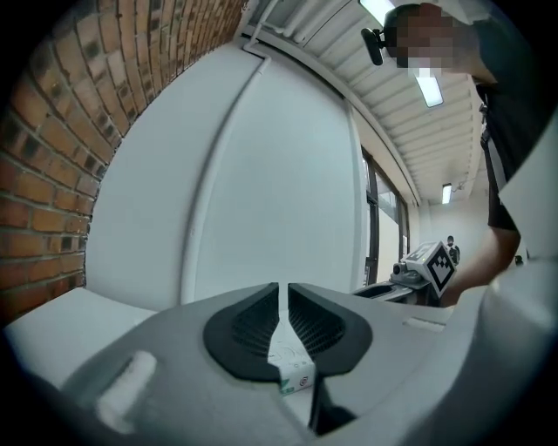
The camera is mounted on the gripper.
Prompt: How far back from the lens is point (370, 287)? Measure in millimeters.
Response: 213 millimeters

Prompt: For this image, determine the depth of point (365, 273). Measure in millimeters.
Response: 1455 millimeters

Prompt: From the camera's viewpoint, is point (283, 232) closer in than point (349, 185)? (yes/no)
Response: Yes

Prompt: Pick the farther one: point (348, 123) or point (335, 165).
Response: Point (348, 123)

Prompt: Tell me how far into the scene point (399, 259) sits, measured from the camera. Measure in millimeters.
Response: 2308 millimeters

